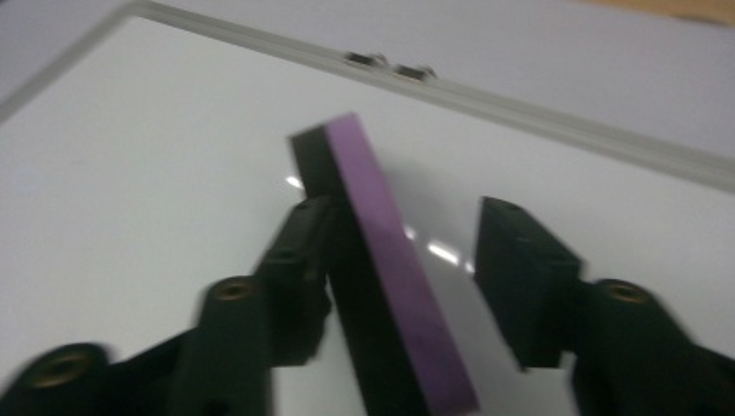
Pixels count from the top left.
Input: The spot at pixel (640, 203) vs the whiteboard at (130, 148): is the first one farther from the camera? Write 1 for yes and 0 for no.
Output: 0
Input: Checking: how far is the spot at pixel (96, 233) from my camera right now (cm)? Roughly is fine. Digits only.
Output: 20
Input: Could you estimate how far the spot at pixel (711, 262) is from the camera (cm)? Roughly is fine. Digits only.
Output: 15
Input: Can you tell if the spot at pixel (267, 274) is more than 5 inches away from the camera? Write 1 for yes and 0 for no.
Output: 0
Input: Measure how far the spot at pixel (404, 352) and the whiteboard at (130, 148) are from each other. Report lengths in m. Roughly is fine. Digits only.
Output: 0.21
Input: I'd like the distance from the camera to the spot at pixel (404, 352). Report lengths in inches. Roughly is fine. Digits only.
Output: 3
